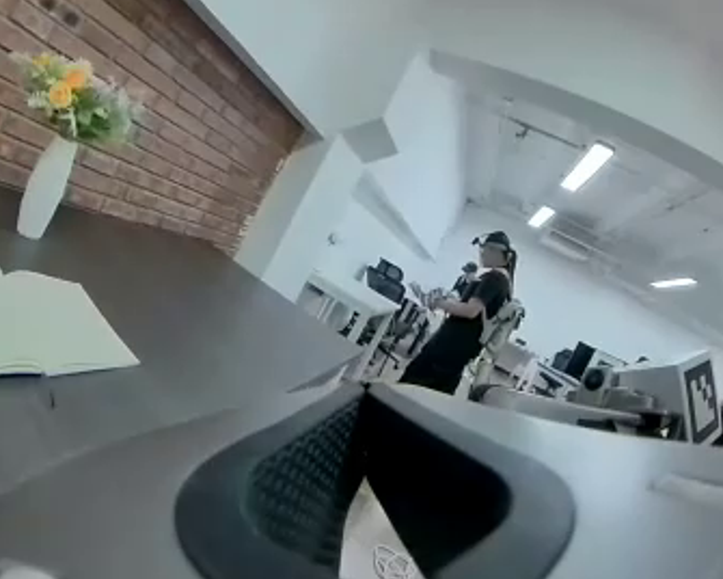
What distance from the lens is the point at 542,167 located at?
3.477 m

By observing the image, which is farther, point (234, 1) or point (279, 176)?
point (279, 176)

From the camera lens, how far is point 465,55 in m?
1.280

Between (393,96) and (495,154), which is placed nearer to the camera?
(393,96)

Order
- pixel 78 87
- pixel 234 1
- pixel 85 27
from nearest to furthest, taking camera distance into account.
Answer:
pixel 78 87
pixel 85 27
pixel 234 1

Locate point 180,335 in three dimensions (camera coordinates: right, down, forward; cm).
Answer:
(-33.7, 9.5, 57.1)

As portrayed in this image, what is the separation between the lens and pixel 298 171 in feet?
4.682

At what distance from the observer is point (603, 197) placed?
11.217ft

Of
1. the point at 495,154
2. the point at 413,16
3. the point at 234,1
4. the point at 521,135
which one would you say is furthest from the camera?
the point at 495,154

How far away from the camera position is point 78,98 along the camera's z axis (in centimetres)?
38.7

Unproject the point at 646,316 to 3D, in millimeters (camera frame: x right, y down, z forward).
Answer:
(4512, 608, 4267)

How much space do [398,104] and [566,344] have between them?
15.583 feet

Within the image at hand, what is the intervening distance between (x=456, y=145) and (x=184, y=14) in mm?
3158

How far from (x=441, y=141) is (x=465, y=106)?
650mm

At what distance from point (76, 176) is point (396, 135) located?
137.8 centimetres

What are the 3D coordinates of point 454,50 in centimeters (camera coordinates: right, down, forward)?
(46.6, -115.8, 129.3)

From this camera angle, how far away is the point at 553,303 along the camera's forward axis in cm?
466.8

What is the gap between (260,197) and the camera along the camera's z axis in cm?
144.1

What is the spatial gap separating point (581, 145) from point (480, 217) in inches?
90.17

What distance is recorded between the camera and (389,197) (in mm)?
2381

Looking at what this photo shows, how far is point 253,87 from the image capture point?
3.410 feet

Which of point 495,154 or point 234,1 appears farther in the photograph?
point 495,154

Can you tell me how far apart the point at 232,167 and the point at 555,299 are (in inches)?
197.06
